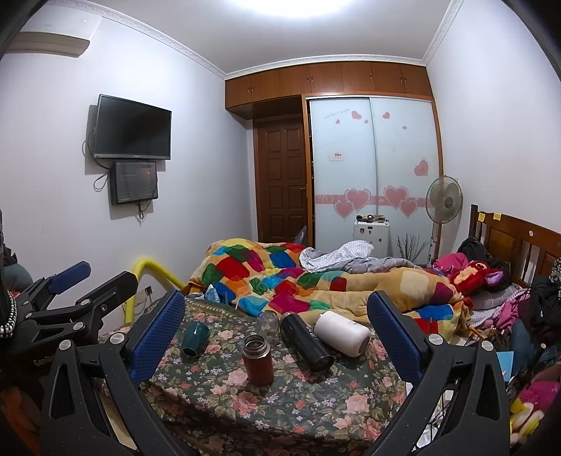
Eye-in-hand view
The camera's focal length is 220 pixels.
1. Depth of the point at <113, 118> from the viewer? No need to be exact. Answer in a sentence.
The estimated depth of the point at <113, 118> from the camera is 101 cm.
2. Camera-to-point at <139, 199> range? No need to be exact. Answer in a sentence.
From the viewpoint of this photo, the point at <139, 199> is 134 cm away.
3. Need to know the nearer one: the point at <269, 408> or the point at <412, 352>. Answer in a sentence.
In this photo, of the point at <269, 408> and the point at <412, 352>, the one closer to the camera is the point at <412, 352>.
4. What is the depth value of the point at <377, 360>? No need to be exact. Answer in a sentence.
From where the picture was taken, the point at <377, 360> is about 45 cm away.
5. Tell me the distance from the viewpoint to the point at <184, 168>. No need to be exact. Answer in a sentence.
The distance from the camera to the point at <184, 168> is 192 cm.
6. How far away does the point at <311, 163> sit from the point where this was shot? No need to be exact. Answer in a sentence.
The camera sees the point at <311, 163> at a depth of 233 cm.
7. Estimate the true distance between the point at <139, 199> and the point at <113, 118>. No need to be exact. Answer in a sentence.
The vector from the point at <139, 199> to the point at <113, 118> has a length of 64 cm.
